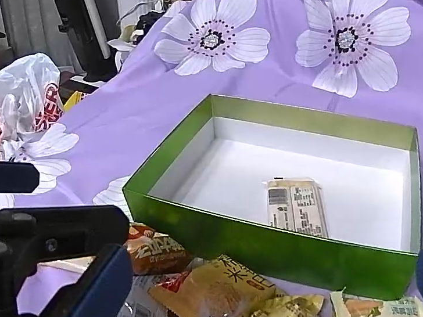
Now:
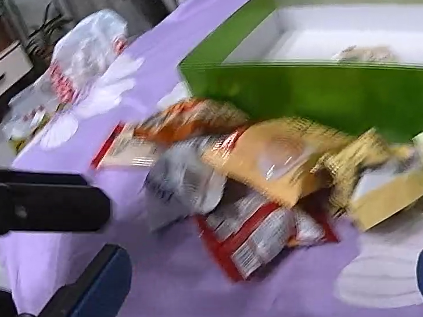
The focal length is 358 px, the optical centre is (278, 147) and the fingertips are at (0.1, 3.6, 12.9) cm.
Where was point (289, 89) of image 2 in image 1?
[224, 235]
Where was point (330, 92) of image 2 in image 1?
[260, 241]
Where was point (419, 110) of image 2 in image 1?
[336, 264]
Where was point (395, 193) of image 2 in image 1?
out of view
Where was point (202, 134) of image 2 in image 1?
[148, 273]
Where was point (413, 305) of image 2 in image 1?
out of view
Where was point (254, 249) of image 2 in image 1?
out of view
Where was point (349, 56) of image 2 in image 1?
[277, 189]
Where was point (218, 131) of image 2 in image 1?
[162, 270]
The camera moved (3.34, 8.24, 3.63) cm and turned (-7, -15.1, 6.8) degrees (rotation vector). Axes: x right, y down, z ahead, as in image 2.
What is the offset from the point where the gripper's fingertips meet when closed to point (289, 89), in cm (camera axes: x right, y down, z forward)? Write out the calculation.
Match in image 1: (224, 235)
Lens distortion: small
Without the rotation = (224, 235) rotated by (7, 15.1, -6.8) degrees = (327, 190)
Parallax in y = 190 - 89 = 101 px
Pixels from centre = 190 - 147 = 43 px
Depth = (focal length · move down - pixels from centre · move ahead) / parallax = (358 · 8.24 - 43 · 3.63) / 101 = (2949.92 - 156.09) / 101 = 2793.83 / 101 = 27.7 cm
Right of the camera = (x - centre x) · depth / focal length = (289 - 278) · 27.7 / 358 = 0.9 cm
Down from the camera = (y - centre y) · depth / focal length = (89 - 147) · 27.7 / 358 = -4.5 cm
From the fingertips = (right, down, depth) - fingertips = (0.9, -4.5, 27.7) - (0.1, 3.6, 12.9) = (0.8, -8.1, 14.8) cm
Between the fingers? no
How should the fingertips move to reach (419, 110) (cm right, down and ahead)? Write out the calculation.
Match in image 1: (336, 264)
Lens distortion: too large to triangulate
Estimated depth ≈ 23.4 cm
Right of the camera ≈ 9.8 cm
Down from the camera ≈ -2.6 cm
From the fingertips = (right, down, depth) - fingertips = (9.8, -2.6, 23.4) - (0.1, 3.6, 12.9) = (9.7, -6.2, 10.5) cm
Between the fingers? no
